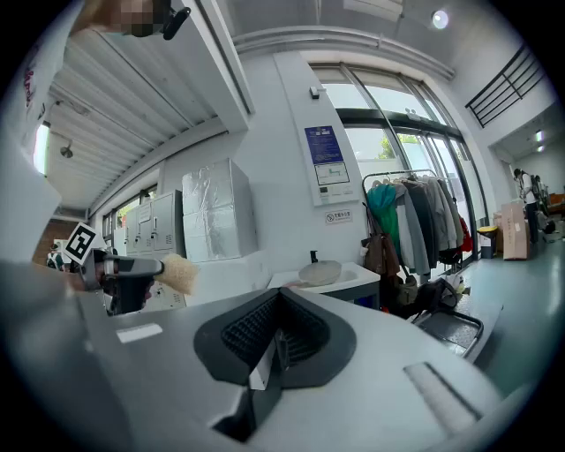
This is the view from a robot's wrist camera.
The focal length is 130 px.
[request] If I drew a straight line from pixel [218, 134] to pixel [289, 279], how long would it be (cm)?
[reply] 180.8 cm
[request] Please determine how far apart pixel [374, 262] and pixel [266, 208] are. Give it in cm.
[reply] 100.4 cm
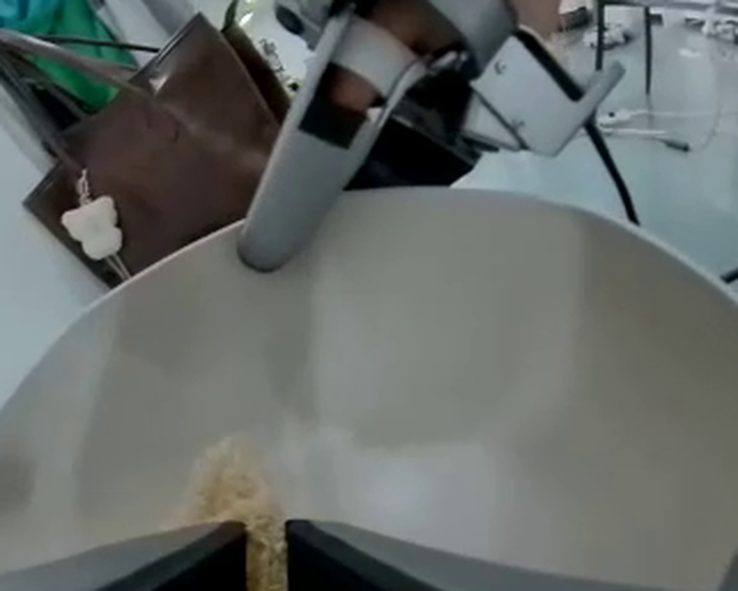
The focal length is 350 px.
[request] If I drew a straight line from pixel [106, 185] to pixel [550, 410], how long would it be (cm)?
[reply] 50.2 cm
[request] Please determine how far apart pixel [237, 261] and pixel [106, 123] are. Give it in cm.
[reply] 38.1 cm
